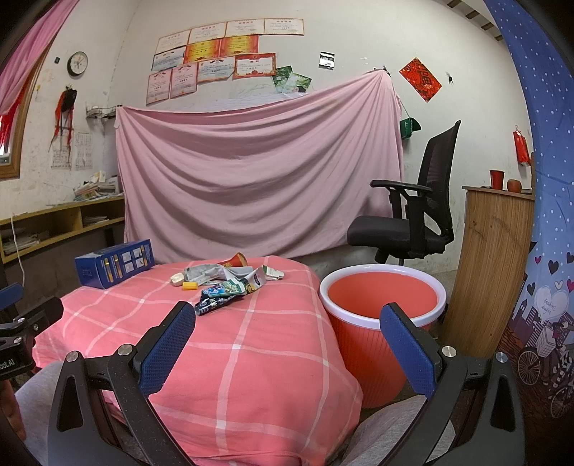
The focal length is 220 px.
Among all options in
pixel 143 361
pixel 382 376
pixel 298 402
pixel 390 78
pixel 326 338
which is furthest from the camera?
pixel 390 78

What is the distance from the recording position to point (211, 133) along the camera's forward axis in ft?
3.75

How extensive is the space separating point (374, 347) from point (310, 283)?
184mm

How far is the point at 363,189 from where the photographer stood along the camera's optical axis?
1260mm

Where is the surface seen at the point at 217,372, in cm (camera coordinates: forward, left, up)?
(18.2, 6.6, -13.1)

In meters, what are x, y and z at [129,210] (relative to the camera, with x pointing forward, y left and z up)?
(1.124, 0.974, 0.179)

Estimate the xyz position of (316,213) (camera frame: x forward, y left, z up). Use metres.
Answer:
(1.272, -0.184, 0.154)

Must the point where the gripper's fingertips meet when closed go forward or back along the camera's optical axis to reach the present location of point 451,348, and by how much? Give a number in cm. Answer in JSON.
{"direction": "back", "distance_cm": 7.0}

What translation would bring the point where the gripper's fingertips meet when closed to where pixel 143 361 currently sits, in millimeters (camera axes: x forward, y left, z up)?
(-72, 51, -7)

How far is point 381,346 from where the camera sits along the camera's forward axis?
316mm

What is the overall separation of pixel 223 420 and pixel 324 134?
1.35m

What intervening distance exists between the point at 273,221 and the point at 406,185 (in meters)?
0.80

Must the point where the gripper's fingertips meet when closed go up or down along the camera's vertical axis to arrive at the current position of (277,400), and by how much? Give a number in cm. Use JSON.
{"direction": "down", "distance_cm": 10.4}

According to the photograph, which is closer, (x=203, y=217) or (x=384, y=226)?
(x=384, y=226)

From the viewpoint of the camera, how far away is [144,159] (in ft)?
3.66

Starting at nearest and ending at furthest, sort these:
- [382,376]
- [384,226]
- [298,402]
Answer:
[298,402] → [382,376] → [384,226]

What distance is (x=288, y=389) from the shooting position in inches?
6.74

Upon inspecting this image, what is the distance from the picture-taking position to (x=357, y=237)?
0.84 m

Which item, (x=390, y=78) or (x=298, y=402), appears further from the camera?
(x=390, y=78)

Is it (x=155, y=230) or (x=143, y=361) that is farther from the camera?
(x=155, y=230)

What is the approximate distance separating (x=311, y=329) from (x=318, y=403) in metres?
0.12

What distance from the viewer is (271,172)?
1.22m

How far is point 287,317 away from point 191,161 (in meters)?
1.19

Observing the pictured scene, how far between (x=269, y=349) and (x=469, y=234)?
33.78 inches

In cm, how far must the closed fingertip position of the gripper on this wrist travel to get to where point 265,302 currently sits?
23.3

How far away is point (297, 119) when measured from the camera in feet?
3.83

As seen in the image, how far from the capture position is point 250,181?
3.990 ft
